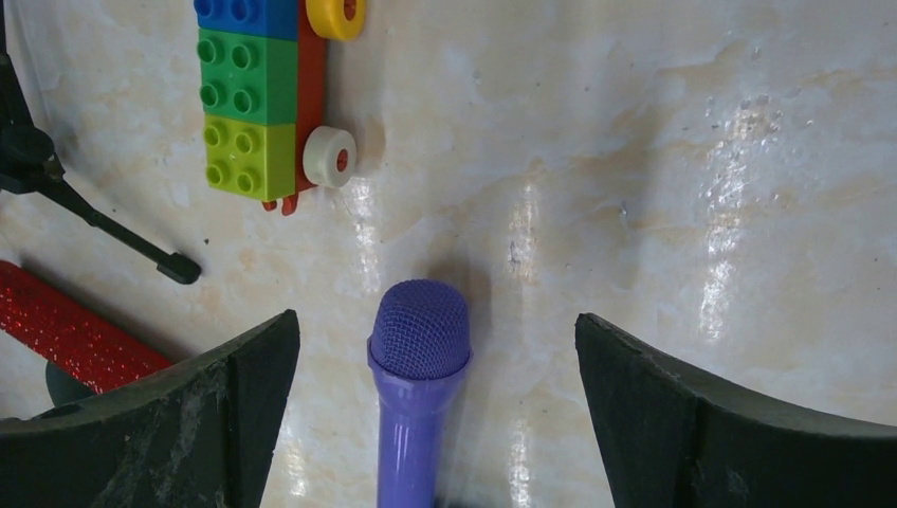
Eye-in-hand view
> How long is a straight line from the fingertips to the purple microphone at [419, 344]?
4.7 centimeters
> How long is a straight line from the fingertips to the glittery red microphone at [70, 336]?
29.6 centimeters
